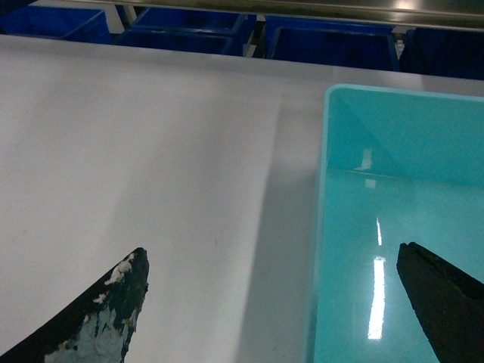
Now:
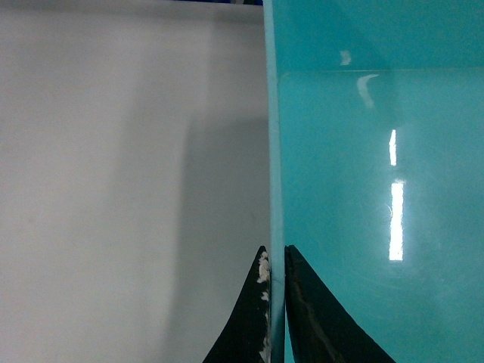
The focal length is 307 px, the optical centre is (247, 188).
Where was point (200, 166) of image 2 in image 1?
[274, 206]
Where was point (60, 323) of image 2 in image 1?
[146, 342]
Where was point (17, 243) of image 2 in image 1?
[110, 264]
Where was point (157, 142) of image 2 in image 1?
[235, 181]
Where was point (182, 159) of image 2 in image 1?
[257, 198]
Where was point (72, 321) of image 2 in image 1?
[157, 342]
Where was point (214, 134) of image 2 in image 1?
[286, 177]
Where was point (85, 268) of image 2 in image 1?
[170, 293]
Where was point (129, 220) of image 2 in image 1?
[209, 251]
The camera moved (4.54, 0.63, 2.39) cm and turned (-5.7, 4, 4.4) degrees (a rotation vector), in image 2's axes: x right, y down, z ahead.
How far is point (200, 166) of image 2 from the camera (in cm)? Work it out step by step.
Match in image 1: (274, 206)
Lens distortion: small
Without the rotation = (274, 206) rotated by (5.7, -4, -4.4) degrees = (253, 174)
Disparity in x = 253 - 200 = 53 px
Pixels from centre = 253 - 247 = 6 px
Depth = (focal length * move right - pixels from centre * move ahead) / disparity = (307 * 4.54 - 6 * 2.39) / 53 = (1393.78 - 14.34) / 53 = 1379.44 / 53 = 26.0 cm
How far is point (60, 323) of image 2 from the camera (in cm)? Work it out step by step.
Match in image 1: (146, 342)
Lens distortion: small
Without the rotation = (146, 342) rotated by (5.7, -4, -4.4) degrees = (138, 316)
Disparity in x = 138 - 60 = 78 px
Pixels from centre = 138 - 247 = -109 px
Depth = (focal length * move right - pixels from centre * move ahead) / disparity = (307 * 4.54 - (-109) * 2.39) / 78 = (1393.78 - (-260.51)) / 78 = 1654.29 / 78 = 21.2 cm
